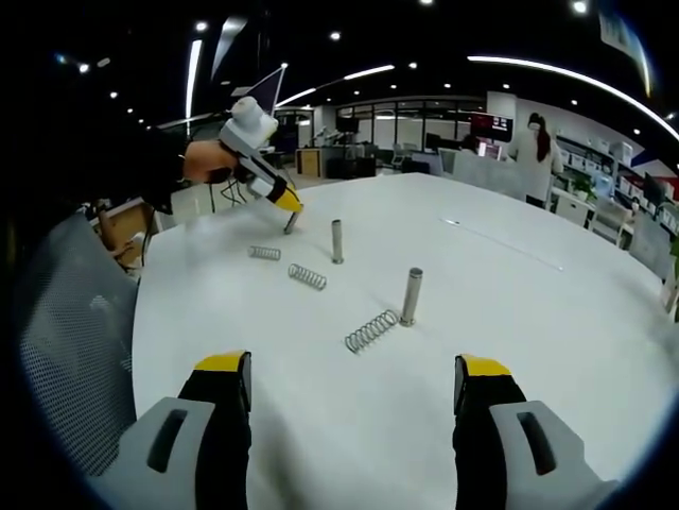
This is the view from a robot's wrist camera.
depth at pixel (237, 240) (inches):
15
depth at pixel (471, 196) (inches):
28
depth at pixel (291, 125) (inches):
211
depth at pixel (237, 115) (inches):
9
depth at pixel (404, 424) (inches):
5
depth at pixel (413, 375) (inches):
6
